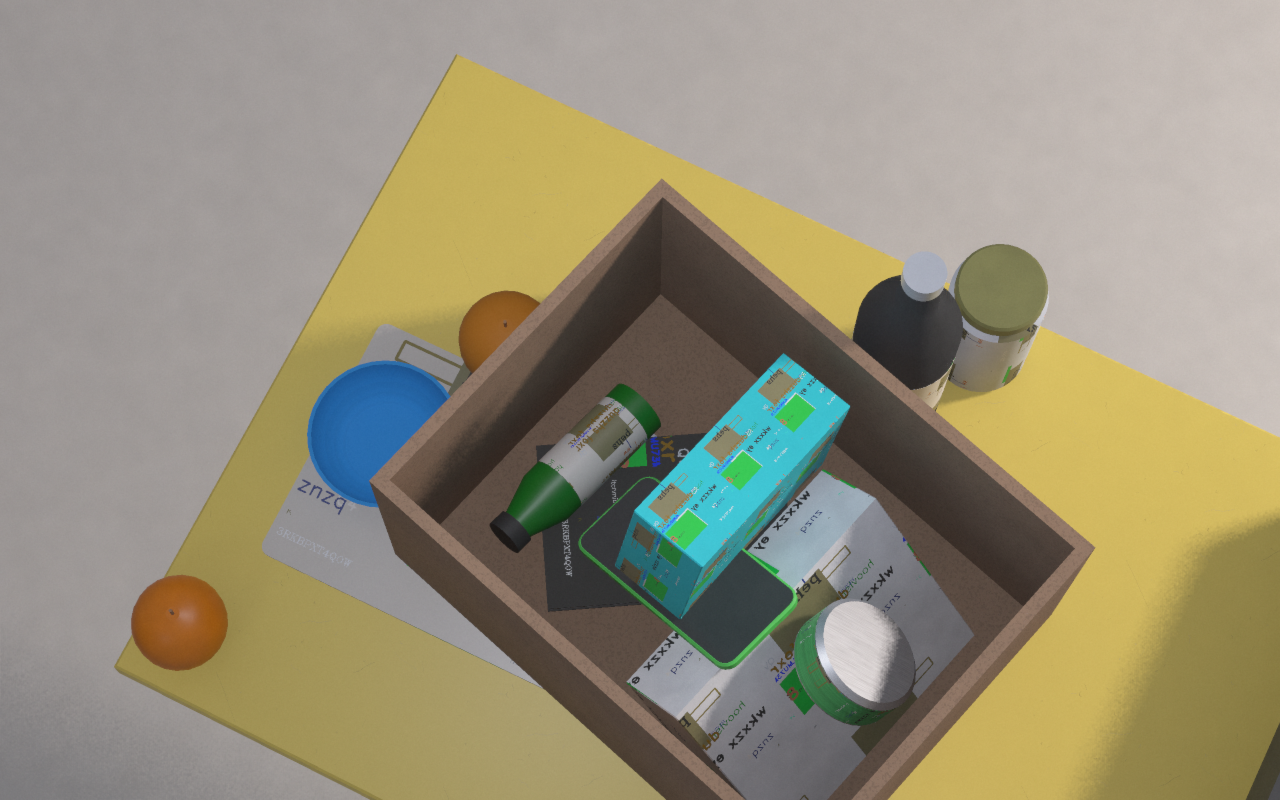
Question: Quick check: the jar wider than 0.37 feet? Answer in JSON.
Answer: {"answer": false}

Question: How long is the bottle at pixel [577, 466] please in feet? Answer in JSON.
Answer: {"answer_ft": 0.5}

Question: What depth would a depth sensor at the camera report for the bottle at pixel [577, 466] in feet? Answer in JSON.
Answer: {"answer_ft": 6.9}

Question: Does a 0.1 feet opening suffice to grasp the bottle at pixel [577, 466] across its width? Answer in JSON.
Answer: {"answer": false}

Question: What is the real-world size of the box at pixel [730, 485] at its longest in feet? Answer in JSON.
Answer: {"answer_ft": 0.6}

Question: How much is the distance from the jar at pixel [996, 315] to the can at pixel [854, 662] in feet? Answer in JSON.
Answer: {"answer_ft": 0.9}

